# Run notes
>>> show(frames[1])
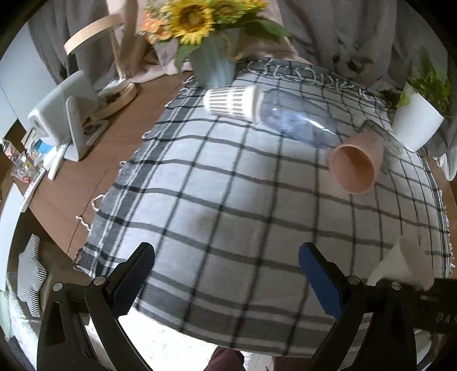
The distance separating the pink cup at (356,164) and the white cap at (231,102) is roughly 215 millimetres.
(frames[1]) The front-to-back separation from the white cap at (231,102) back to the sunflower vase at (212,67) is 67 millimetres.
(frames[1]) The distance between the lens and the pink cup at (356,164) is 203 millimetres.
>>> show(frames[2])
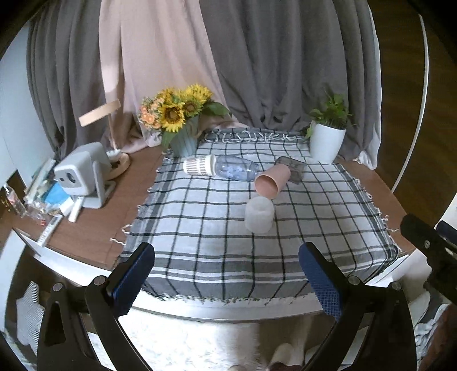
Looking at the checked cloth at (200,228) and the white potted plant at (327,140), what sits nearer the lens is the checked cloth.
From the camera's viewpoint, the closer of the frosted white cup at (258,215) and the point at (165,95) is the frosted white cup at (258,215).
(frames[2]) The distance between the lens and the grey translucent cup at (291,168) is 487 millimetres.
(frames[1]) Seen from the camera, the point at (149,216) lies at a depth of 214 millimetres.
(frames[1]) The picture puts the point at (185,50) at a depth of 234 millimetres.
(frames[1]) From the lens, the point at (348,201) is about 203 millimetres away.
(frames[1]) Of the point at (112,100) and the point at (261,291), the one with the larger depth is the point at (112,100).
